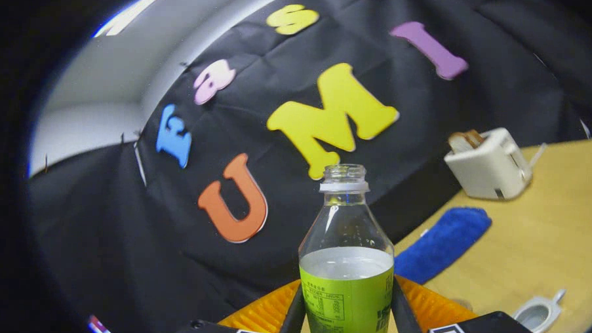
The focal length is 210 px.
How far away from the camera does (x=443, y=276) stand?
258 mm

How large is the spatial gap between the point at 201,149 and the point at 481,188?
0.884m

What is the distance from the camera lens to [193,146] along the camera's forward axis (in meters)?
0.746

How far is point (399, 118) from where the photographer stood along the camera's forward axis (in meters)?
0.498

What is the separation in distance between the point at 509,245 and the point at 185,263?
0.965 metres

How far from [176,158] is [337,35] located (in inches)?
31.00

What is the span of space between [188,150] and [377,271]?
2.723ft

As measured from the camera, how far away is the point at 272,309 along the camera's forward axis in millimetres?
83

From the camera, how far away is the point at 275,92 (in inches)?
24.41

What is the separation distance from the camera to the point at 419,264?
33.1cm

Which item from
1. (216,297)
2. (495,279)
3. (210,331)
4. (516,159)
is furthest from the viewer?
(216,297)

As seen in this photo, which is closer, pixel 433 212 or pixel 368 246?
pixel 368 246

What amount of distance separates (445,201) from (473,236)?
0.214 metres

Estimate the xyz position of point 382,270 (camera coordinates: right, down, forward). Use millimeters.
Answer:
(39, 55, 80)

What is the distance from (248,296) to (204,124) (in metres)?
0.742

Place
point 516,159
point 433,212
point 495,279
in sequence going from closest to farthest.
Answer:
point 495,279 < point 516,159 < point 433,212

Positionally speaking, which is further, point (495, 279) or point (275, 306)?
point (495, 279)

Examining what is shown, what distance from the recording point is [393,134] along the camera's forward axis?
19.71 inches

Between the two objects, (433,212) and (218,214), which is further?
(218,214)

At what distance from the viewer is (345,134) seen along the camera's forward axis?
1.770ft

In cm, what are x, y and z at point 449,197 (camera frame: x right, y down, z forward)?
(43.4, 9.1, 47.5)

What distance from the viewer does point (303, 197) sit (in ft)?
1.876

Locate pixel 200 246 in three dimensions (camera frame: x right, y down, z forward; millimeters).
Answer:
(-370, 311, 665)
